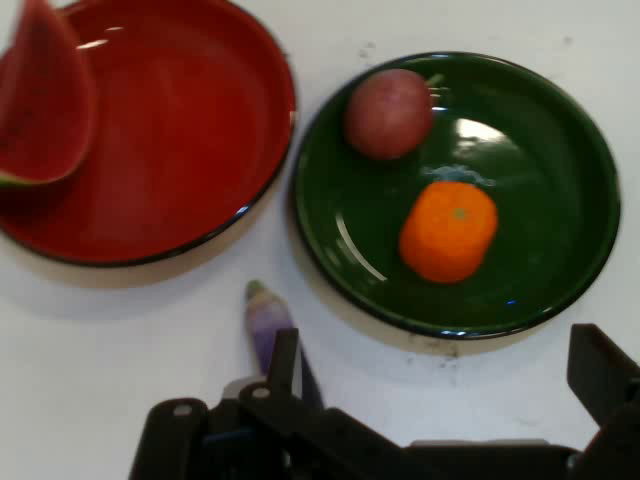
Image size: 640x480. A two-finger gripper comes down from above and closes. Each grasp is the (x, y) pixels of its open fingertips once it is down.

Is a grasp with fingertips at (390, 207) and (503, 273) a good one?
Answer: Yes

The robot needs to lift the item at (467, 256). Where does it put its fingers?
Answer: [[392, 216], [501, 257]]

